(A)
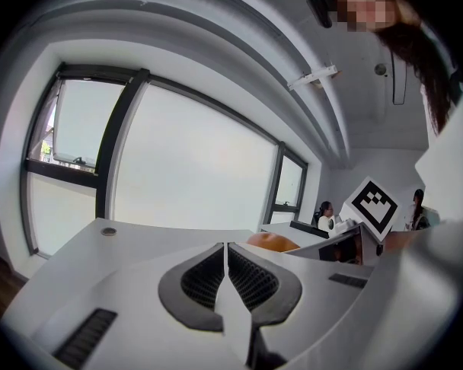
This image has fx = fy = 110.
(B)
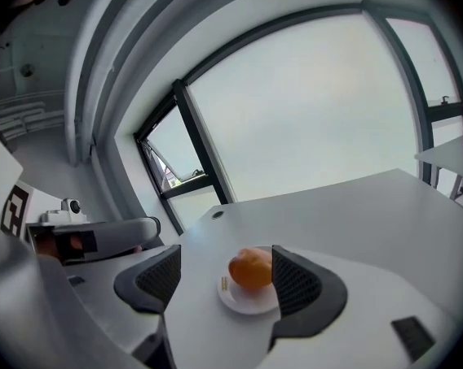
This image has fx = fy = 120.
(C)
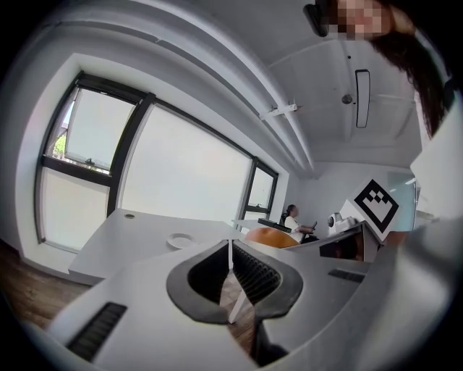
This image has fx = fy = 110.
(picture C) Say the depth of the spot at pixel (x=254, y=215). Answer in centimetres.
203.9 centimetres.
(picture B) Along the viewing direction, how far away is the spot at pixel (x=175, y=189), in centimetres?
124.4 centimetres.
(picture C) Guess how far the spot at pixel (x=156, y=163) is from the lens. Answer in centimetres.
94.0 centimetres.
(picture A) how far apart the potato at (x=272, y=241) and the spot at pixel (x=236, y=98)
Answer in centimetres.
104.6 centimetres.
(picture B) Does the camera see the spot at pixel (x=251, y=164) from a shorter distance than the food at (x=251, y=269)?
No.
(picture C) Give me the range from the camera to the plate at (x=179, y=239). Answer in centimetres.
46.6 centimetres.
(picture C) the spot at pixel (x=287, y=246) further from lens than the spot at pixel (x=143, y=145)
No.
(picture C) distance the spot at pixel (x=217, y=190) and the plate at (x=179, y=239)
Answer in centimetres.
100.4 centimetres.
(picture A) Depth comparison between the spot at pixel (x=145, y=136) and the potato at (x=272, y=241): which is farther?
The spot at pixel (x=145, y=136).
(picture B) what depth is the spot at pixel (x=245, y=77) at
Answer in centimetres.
68.1 centimetres.
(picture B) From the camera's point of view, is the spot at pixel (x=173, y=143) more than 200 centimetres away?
No.
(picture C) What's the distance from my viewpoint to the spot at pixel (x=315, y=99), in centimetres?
149.0 centimetres.
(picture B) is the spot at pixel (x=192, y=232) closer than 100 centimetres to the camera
Yes.
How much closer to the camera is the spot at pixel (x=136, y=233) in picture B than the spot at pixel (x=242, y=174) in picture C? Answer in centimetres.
163.5 centimetres.
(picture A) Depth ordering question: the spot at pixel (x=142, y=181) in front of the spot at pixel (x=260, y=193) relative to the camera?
Yes.
